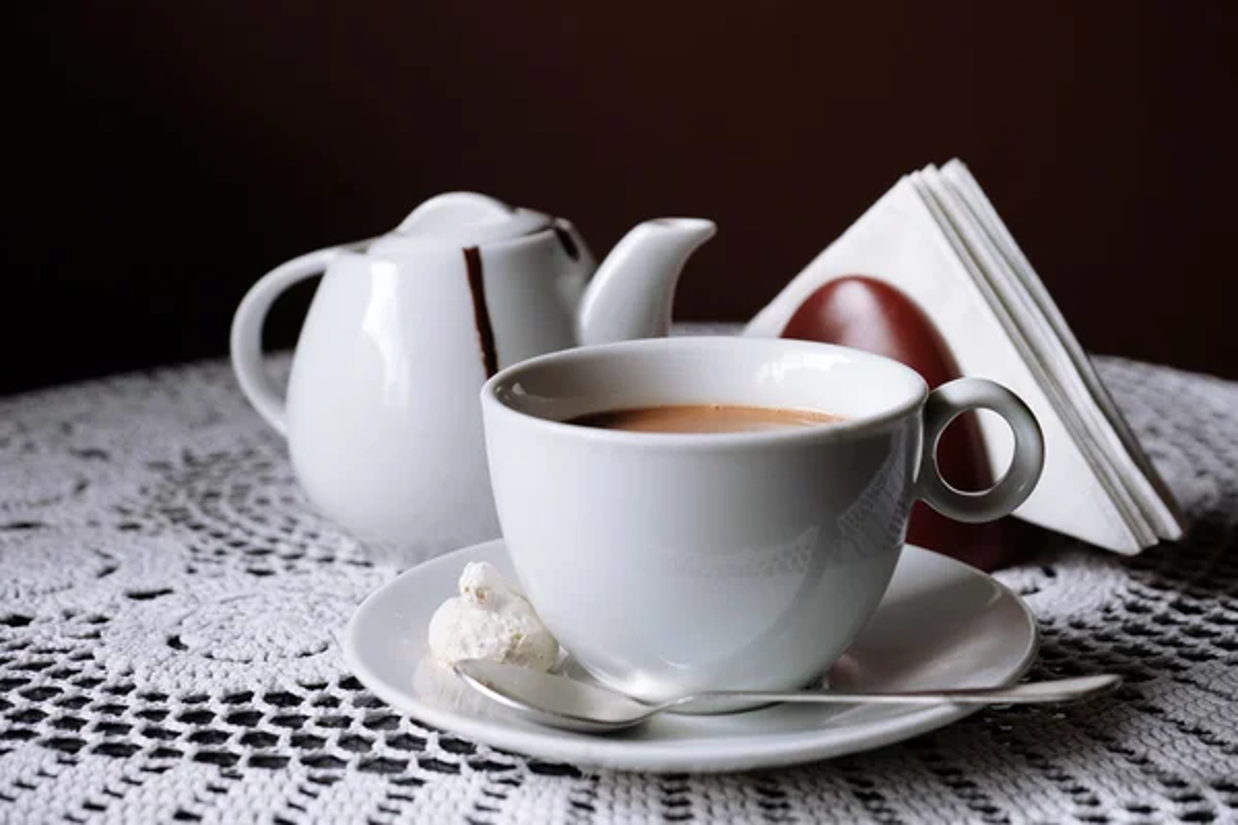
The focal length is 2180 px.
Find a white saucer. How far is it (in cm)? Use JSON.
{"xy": [884, 658], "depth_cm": 49.1}
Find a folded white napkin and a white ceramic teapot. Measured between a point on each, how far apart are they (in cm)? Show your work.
Folded white napkin: pixel (1001, 347), depth ≈ 56.7 cm
White ceramic teapot: pixel (438, 353), depth ≈ 57.4 cm
Gap across the image ≈ 14.7 cm
Depth gap = 57.4 - 56.7 = 0.7 cm
Straight-line distance = √(gap across the image² + depth gap²) = √(14.7² + 0.7²) = 14.7 cm
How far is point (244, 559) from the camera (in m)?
0.600
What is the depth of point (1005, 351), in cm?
56.6
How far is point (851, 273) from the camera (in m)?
0.608
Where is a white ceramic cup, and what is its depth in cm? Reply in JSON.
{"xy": [725, 504], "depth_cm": 44.6}
